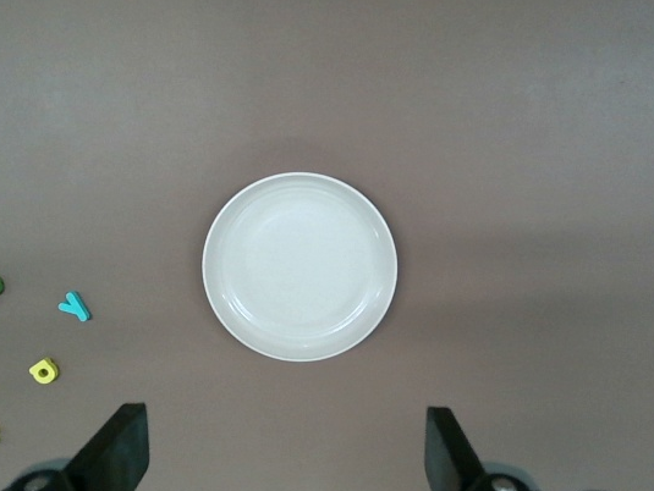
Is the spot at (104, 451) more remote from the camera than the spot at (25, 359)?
No
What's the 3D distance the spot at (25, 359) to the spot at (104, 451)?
19.7 in
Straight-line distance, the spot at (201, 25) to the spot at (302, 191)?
7.5 in
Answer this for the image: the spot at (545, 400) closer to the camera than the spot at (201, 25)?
No
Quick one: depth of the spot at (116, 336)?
20.5 in
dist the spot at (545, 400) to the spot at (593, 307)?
4.6 in
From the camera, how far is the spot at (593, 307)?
20.2 in
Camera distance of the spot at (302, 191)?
19.0 in
